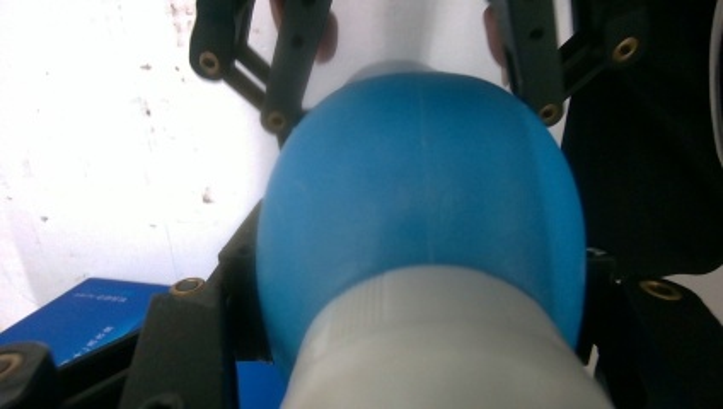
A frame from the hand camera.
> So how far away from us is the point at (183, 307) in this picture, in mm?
The point at (183, 307) is at a depth of 76 mm.
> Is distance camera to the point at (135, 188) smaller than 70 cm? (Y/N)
Y
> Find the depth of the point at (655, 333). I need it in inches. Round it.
Measured from the camera, the point at (655, 333) is 3 in away.
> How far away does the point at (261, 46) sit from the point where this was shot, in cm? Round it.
Measured from the camera, the point at (261, 46) is 25 cm away.
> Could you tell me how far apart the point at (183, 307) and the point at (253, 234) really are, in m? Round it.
The point at (253, 234) lies at a distance from the point at (183, 307) of about 0.03 m.
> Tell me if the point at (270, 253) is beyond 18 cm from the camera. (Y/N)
N
